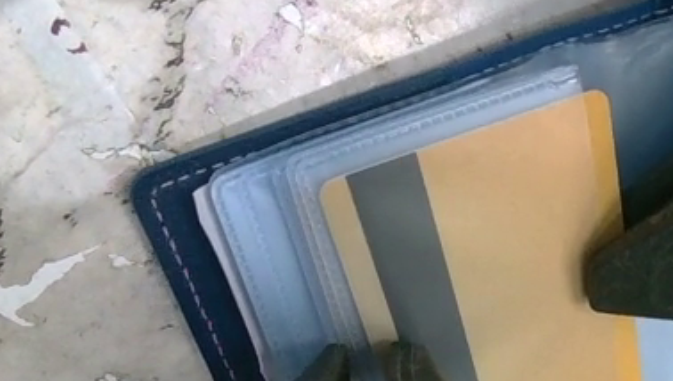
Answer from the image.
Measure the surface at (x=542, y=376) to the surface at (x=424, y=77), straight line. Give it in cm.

About 6.7 centimeters, straight-line.

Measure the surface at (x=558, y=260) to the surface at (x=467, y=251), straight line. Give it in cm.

About 1.9 centimeters, straight-line.

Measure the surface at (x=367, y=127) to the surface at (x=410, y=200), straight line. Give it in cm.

About 1.5 centimeters, straight-line.

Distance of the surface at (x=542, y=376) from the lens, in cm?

The camera is 15.7 centimeters from the surface at (x=542, y=376).

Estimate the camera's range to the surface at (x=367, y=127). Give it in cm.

Maybe 13.6 centimeters.

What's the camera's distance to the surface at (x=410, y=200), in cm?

Depth: 13.8 centimeters.

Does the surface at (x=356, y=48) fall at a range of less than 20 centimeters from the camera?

yes

